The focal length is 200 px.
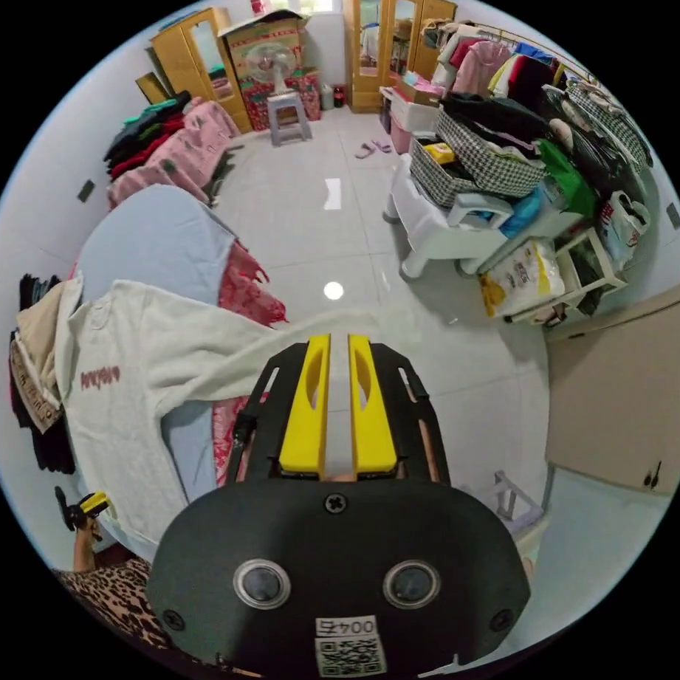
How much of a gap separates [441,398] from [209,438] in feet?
4.852

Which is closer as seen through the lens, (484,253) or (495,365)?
(484,253)

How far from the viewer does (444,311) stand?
4.936ft

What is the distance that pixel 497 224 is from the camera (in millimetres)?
838

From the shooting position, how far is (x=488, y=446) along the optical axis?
1301 millimetres

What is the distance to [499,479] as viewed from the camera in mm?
1236

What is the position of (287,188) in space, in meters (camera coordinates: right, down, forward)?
(-0.537, -1.568, 1.759)

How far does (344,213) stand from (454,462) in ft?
7.594

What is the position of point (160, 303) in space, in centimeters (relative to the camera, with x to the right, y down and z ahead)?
(-43.5, -9.2, 38.0)

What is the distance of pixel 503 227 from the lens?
85.7 cm

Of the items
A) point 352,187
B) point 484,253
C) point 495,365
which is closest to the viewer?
point 484,253

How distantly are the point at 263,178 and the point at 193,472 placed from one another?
2.517m

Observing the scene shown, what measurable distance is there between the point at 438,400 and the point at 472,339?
0.574m

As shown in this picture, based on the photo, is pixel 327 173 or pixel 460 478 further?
pixel 327 173

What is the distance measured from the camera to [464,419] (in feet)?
4.424

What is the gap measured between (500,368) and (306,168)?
9.102 feet

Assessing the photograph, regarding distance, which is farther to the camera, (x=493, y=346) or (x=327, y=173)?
(x=327, y=173)

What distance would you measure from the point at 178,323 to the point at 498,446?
2.175 metres

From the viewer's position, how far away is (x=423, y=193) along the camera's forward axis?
0.945 metres

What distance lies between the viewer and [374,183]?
174.9cm

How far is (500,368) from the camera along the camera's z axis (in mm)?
1413

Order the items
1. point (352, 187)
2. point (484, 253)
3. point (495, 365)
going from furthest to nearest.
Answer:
point (352, 187) → point (495, 365) → point (484, 253)

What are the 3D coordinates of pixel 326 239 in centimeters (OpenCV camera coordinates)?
(-11.2, -85.6, 163.5)
